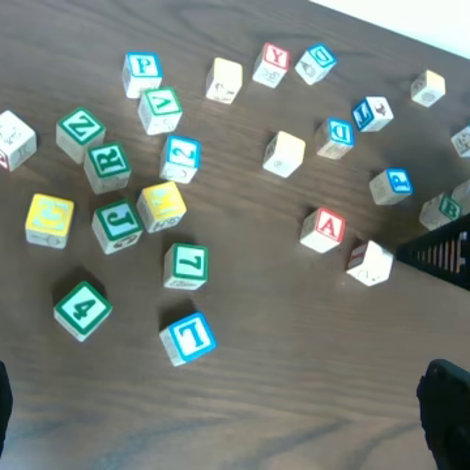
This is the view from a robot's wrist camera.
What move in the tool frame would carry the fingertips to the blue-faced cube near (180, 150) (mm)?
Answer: 28 mm to the left, 27 mm down, 306 mm forward
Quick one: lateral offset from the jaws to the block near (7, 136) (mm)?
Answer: 162 mm to the left
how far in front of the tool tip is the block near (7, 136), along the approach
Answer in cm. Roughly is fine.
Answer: 26 cm
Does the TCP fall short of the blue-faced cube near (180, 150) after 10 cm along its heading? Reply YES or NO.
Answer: YES
